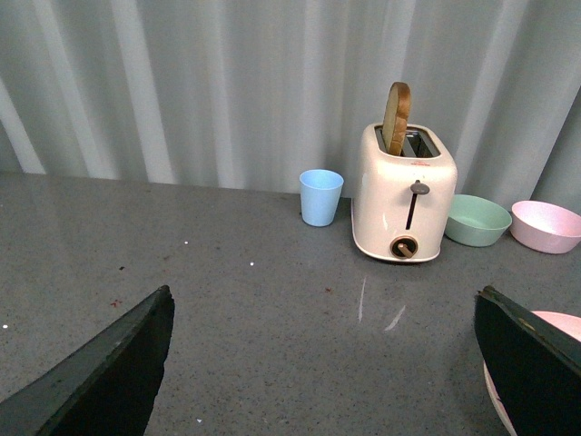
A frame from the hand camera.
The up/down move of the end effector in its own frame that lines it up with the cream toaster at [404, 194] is 0.142 m down.
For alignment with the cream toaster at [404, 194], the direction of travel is right.
